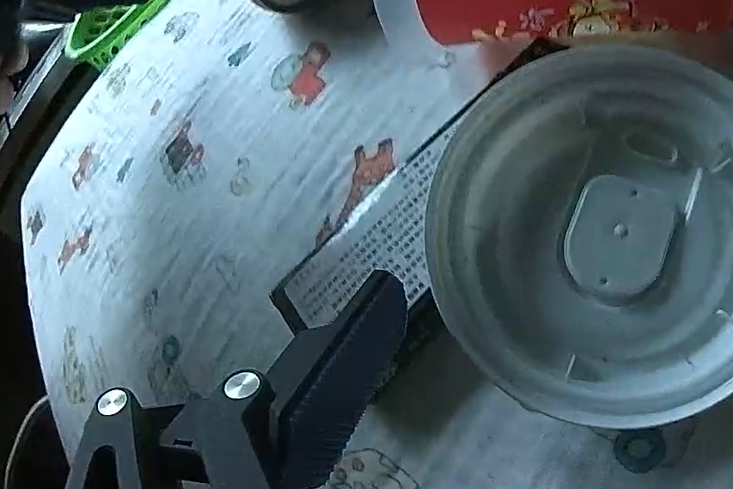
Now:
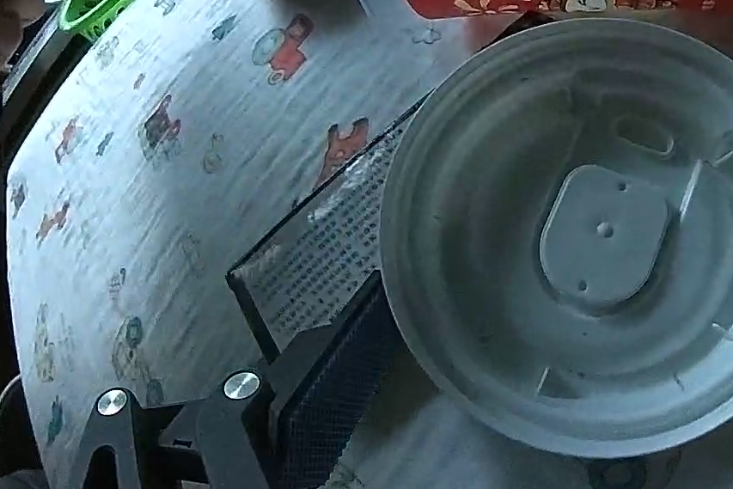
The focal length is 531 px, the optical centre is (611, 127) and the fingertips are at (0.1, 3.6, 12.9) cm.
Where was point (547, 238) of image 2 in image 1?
[570, 241]
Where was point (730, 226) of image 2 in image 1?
[729, 224]
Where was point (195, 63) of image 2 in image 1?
[213, 89]
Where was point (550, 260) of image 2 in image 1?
[574, 260]
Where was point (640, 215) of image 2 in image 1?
[651, 217]
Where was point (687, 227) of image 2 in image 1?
[692, 226]
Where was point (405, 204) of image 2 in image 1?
[444, 220]
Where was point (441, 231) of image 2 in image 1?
[476, 241]
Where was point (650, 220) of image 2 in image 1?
[660, 221]
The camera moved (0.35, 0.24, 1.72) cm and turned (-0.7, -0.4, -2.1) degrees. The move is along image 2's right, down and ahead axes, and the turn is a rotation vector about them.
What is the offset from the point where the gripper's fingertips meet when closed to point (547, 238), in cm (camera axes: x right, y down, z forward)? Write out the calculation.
In image 1: (570, 241)
Lens distortion: small
With the camera's turn undone = (570, 241) rotated by (0.7, 0.4, 2.1) degrees = (570, 233)
Shift in x = 570 - 547 = 23 px
Pixels from centre = 570 - 611 = -41 px
Depth = (focal length · move right - pixels from centre · move ahead) / shift = (531 · 0.35 - (-41) · 1.72) / 23 = (185.85 - (-70.52)) / 23 = 256.37 / 23 = 11.1 cm
Right of the camera = (x - centre x) · depth / focal length = (547 - 611) · 11.1 / 531 = -1.3 cm
Down from the camera = (y - centre y) · depth / focal length = (238 - 127) · 11.1 / 531 = 2.3 cm
Offset = (right, down, depth) - fingertips = (-1.3, 2.3, 11.1) - (0.1, 3.6, 12.9) = (-1.4, -1.3, -1.8) cm
Between the fingers? maybe
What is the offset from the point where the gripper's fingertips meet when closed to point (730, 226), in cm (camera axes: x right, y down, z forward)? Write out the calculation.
In image 1: (729, 224)
Lens distortion: small
With the camera's turn undone = (729, 224) rotated by (0.7, 0.4, 2.1) degrees = (729, 222)
Shift in y = 222 - 226 = -4 px, too small to triangulate
Depth ≈ 12.1 cm
Right of the camera = (x - centre x) · depth / focal length = (730 - 611) · 12.1 / 531 = 2.7 cm
Down from the camera = (y - centre y) · depth / focal length = (226 - 127) · 12.1 / 531 = 2.3 cm
Offset = (right, down, depth) - fingertips = (2.7, 2.3, 12.1) - (0.1, 3.6, 12.9) = (2.6, -1.3, -0.8) cm
Between the fingers? maybe
